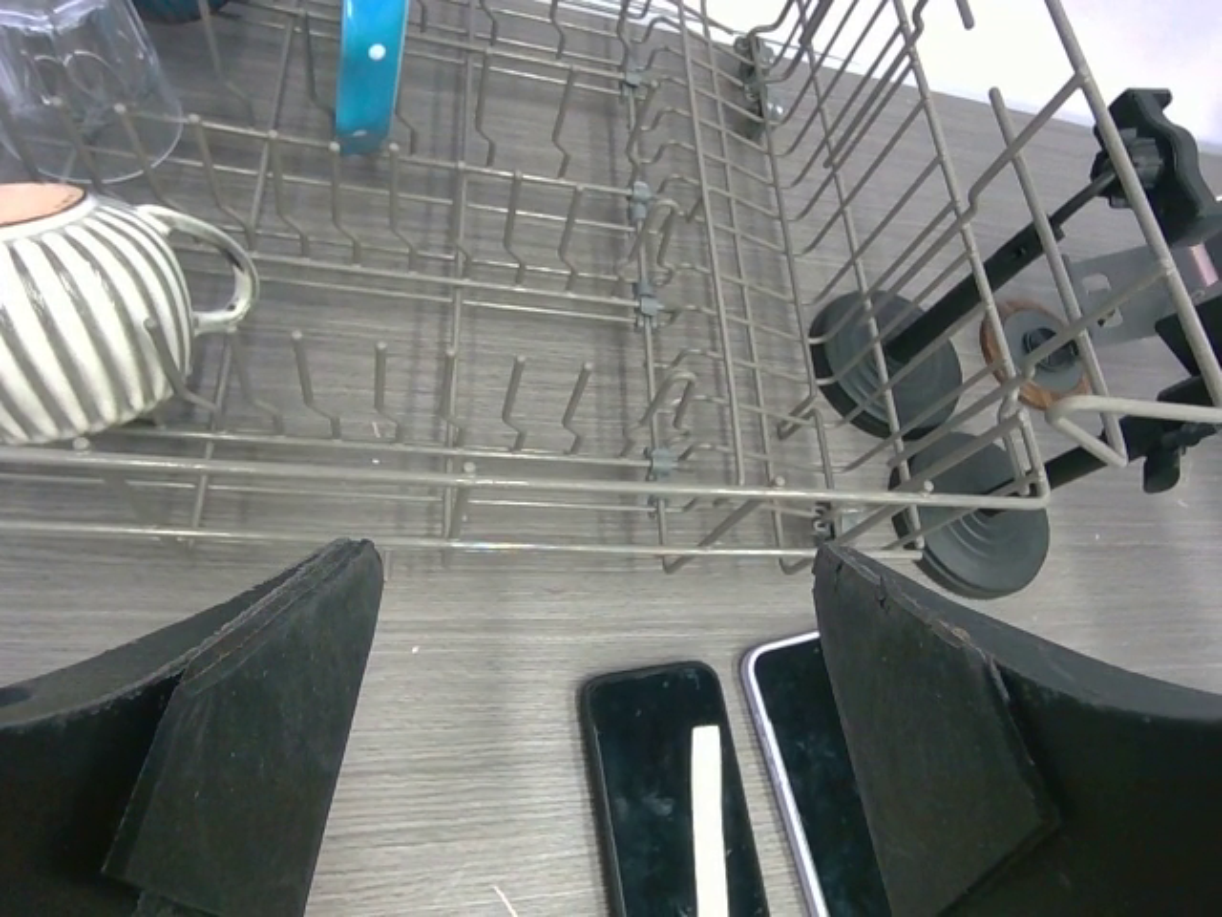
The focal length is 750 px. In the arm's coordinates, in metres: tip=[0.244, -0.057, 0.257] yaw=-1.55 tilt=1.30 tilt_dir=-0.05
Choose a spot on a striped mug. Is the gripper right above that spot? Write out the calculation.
Striped mug: pixel (90, 272)
Spot straight below the gripper: (472, 696)
Gap right in the picture ≈ -0.154 m
Gap up in the picture ≈ 0.122 m
Picture right, in the arm's axes = (cos(yaw), sin(yaw)) = (cos(-1.55), sin(-1.55)) = (0.021, -1.000)
Picture up, in the arm's axes = (-sin(yaw), cos(yaw)) = (1.000, 0.021)
Move = gap right × picture right + gap up × picture up = -0.154 × (0.021, -1.000) + 0.122 × (1.000, 0.021) = (0.119, 0.157) m
Goal = tip + move = (0.244, -0.057) + (0.119, 0.157) = (0.363, 0.100) m
Distance to move = √(0.119² + 0.157²) = 0.197 m
Lined up (within 0.02 m)? 0.197 ≥ 0.02, so no
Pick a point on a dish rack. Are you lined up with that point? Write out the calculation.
Dish rack: pixel (527, 333)
Spot straight below the gripper: (472, 696)
Gap right in the picture ≈ 0.017 m
Gap up in the picture ≈ 0.207 m
Picture right, in the arm's axes = (cos(yaw), sin(yaw)) = (cos(-1.55), sin(-1.55)) = (0.021, -1.000)
Picture up, in the arm's axes = (-sin(yaw), cos(yaw)) = (1.000, 0.021)
Move = gap right × picture right + gap up × picture up = 0.017 × (0.021, -1.000) + 0.207 × (1.000, 0.021) = (0.207, -0.013) m
Goal = tip + move = (0.244, -0.057) + (0.207, -0.013) = (0.451, -0.070) m
Distance to move = √(0.207² + (-0.013)²) = 0.207 m
Lined up (within 0.02 m)? 0.207 ≥ 0.02, so no
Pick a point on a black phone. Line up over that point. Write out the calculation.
Black phone: pixel (663, 765)
Spot straight below the gripper: (472, 696)
Gap right in the picture ≈ 0.093 m
Gap up in the picture ≈ -0.031 m
Picture right, in the arm's axes = (cos(yaw), sin(yaw)) = (cos(-1.55), sin(-1.55)) = (0.021, -1.000)
Picture up, in the arm's axes = (-sin(yaw), cos(yaw)) = (1.000, 0.021)
Move = gap right × picture right + gap up × picture up = 0.093 × (0.021, -1.000) + (-0.031) × (1.000, 0.021) = (-0.029, -0.094) m
Goal = tip + move = (0.244, -0.057) + (-0.029, -0.094) = (0.215, -0.151) m
Distance to move = √((-0.029)² + (-0.094)²) = 0.098 m
Already lined up (within 0.02 m)? 0.098 ≥ 0.02, so no
